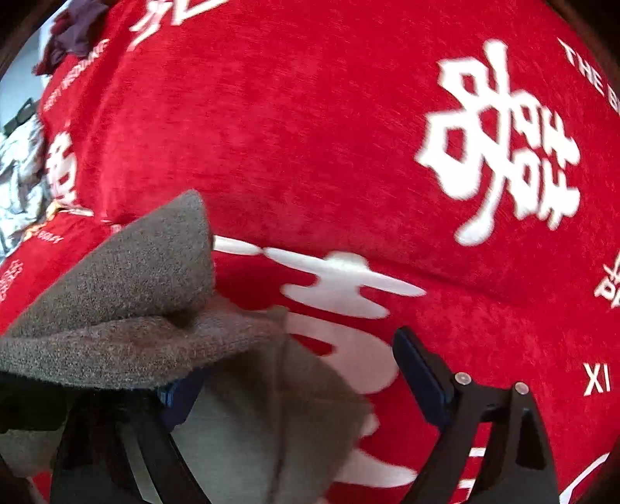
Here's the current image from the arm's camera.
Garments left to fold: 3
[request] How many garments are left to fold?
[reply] There are 3 garments left to fold.
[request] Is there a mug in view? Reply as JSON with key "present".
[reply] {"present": false}
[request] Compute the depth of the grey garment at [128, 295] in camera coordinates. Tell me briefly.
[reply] 6.8 centimetres or so.
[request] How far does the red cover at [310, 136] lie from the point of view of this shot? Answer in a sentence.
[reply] It's roughly 16.6 centimetres from the lens.
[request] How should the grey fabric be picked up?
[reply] Pinch a raised fold gently.
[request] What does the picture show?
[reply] A gripper's jaws are around folded grey fabric over red cloth printed with white characters, with other crumpled fabric at the left edge.
